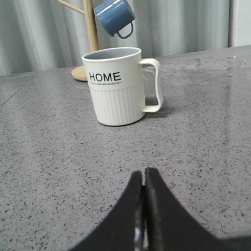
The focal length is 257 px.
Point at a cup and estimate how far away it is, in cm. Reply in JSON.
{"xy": [116, 86], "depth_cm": 33.9}
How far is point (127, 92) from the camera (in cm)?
34.7
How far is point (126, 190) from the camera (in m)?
0.093
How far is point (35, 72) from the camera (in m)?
0.740
